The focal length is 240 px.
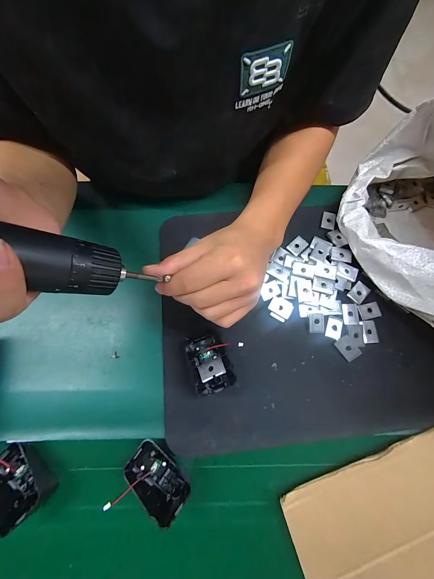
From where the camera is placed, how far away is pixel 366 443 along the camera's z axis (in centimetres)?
26.8

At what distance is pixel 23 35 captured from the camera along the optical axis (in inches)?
6.19

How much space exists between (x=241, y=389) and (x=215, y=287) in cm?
15.4

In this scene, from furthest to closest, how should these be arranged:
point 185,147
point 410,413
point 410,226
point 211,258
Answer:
1. point 410,226
2. point 410,413
3. point 185,147
4. point 211,258

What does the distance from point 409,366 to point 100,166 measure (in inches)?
17.21

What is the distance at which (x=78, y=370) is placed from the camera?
29.2cm

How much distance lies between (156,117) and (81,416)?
322 mm

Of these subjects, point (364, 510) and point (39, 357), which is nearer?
point (364, 510)

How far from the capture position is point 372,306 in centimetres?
31.4

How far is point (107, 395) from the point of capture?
0.28 metres

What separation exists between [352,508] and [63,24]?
0.48 meters

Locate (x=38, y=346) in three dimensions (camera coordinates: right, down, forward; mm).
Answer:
(-225, 71, 303)

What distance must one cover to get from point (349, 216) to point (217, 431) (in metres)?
0.31

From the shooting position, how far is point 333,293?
31.0 centimetres

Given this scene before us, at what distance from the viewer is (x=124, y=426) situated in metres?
0.27

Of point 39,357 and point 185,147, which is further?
point 39,357

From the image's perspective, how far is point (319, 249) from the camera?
0.33 meters

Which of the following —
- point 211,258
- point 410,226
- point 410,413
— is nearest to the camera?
point 211,258

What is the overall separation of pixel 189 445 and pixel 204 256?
211 mm

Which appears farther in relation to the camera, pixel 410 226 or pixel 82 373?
pixel 410 226

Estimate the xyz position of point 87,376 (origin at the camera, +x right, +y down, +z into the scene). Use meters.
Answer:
(-0.156, 0.104, 0.289)

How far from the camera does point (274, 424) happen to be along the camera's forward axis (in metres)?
0.27

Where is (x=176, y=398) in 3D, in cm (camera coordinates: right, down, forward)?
(-4.8, 12.8, 28.3)
